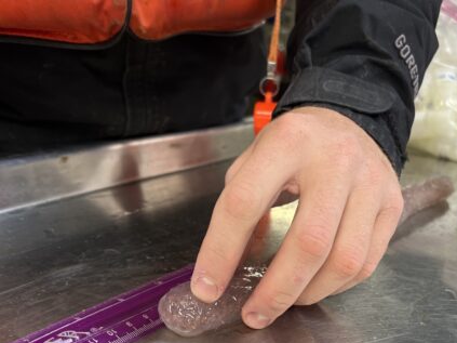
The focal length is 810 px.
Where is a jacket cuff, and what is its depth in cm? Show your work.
Position in the image: (354, 107)
Opposite edges: (294, 78), (408, 133)
Apparent size = sqrt((408 - 294)^2 + (133 - 78)^2) = 127 px
Actual size: about 6.6 cm
Distance from the camera = focal length * actual size / apparent size = 810 * 6.6 / 127 = 42.1 cm
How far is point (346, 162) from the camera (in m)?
0.371
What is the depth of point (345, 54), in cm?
44.7
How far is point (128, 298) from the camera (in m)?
0.409
